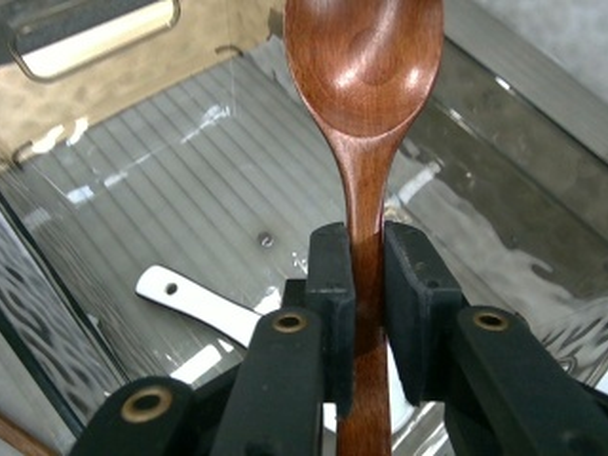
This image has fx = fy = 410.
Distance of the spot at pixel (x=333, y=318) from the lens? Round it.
It's roughly 0.07 m from the lens.

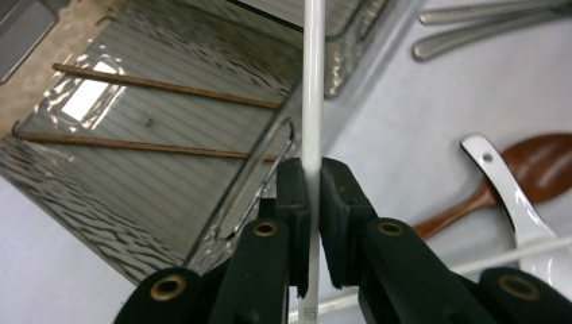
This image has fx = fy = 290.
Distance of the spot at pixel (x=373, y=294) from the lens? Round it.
It's roughly 0.07 m from the lens.

